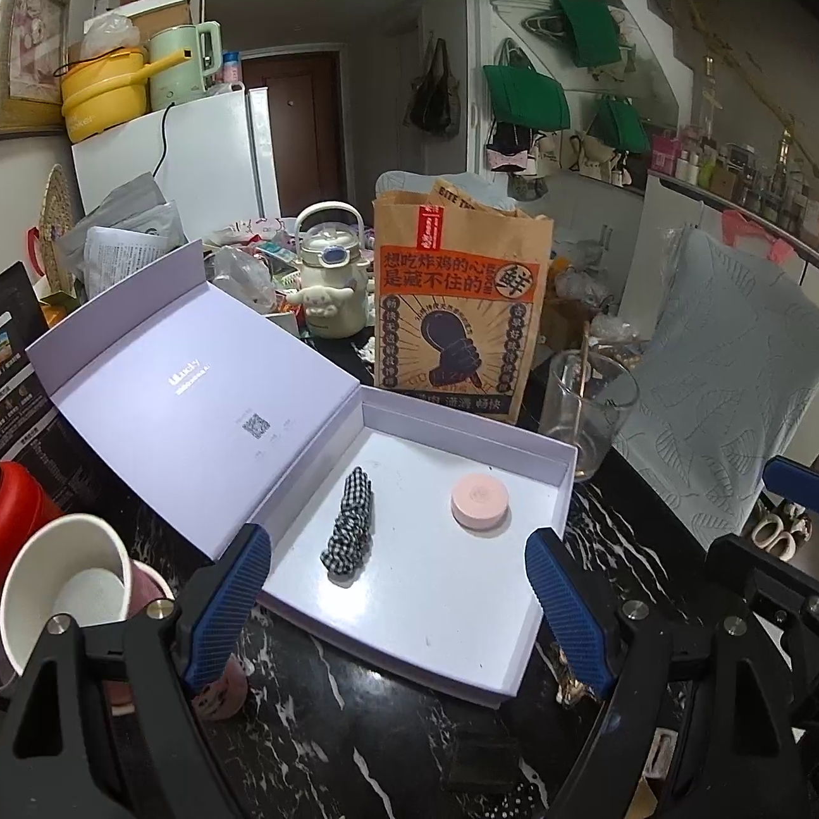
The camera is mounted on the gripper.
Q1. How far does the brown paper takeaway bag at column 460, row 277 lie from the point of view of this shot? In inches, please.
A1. 12.1 in

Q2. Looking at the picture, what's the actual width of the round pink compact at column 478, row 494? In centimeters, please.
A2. 4.9 cm

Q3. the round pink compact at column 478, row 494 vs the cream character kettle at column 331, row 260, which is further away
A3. the cream character kettle

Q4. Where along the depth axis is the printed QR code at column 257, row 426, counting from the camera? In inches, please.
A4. 12.4 in

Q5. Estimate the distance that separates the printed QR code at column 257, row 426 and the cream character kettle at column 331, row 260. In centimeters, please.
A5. 26.1 cm

